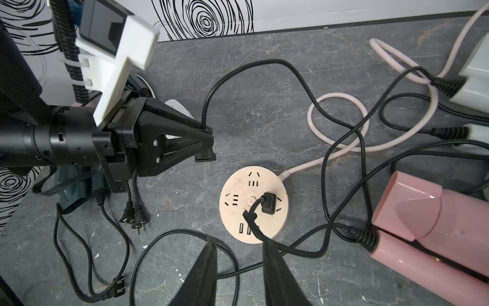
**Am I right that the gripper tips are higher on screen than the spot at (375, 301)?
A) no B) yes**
B)

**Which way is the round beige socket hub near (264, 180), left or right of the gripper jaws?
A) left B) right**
B)

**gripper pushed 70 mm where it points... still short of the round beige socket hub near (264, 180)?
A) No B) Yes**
B)

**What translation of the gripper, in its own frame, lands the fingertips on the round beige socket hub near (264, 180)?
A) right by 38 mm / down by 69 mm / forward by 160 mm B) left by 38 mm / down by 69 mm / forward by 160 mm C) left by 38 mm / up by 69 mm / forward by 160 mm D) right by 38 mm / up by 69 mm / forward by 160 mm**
A)

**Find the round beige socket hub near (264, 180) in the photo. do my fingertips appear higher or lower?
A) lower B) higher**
A)

